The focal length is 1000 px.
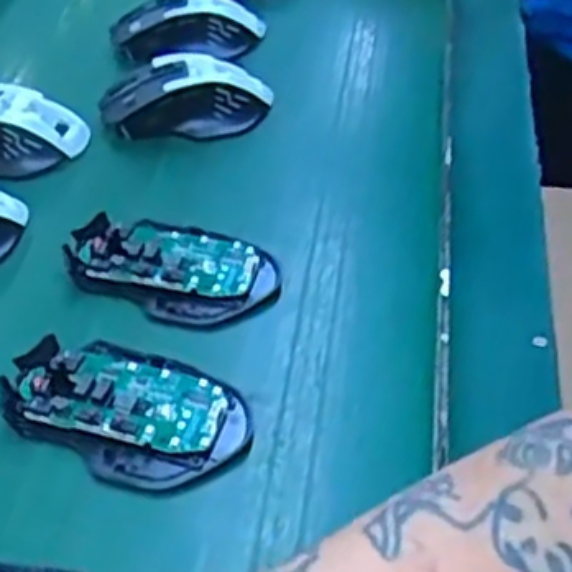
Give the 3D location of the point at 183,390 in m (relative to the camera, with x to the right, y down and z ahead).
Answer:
(-0.049, 0.048, 0.472)

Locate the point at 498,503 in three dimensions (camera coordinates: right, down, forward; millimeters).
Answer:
(69, 71, 348)

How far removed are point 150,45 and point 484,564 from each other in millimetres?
502

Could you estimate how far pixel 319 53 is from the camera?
2.423 ft

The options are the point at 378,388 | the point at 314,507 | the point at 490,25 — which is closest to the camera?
the point at 314,507

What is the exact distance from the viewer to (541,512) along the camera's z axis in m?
0.344

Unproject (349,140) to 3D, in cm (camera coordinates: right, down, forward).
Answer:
(4.2, -10.0, 69.0)

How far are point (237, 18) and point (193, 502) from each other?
16.63 inches

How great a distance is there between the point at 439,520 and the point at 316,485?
4.38 inches

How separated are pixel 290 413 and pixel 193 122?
24.7 centimetres

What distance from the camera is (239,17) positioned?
742mm

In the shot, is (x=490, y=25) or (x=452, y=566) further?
(x=490, y=25)

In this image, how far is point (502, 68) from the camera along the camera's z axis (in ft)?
2.325

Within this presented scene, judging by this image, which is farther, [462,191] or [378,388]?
[462,191]

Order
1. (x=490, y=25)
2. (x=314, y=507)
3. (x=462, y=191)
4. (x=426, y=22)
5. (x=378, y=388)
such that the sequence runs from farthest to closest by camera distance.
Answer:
(x=426, y=22)
(x=490, y=25)
(x=462, y=191)
(x=378, y=388)
(x=314, y=507)

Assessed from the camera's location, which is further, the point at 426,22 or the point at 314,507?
the point at 426,22

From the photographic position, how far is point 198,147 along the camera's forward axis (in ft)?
2.137

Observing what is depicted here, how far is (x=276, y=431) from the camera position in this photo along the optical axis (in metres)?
0.465

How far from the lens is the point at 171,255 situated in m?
0.544

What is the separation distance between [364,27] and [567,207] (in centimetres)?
21.8

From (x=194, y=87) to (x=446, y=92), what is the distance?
0.171m

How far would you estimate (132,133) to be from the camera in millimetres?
648

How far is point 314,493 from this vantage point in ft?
1.465
